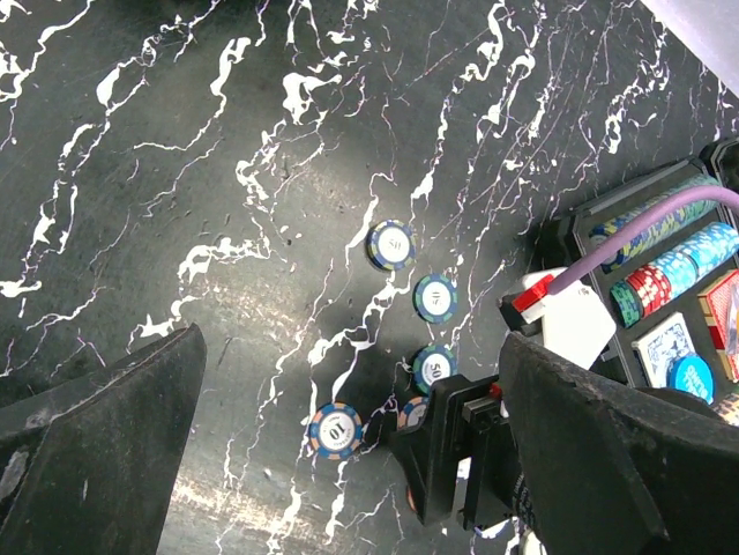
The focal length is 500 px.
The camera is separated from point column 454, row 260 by 0.423 m.
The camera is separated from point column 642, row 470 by 0.077 m.
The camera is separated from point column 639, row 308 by 0.428 m.
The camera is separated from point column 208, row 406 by 0.325 m.
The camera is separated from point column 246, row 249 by 0.346 m.
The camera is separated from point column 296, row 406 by 0.351 m.
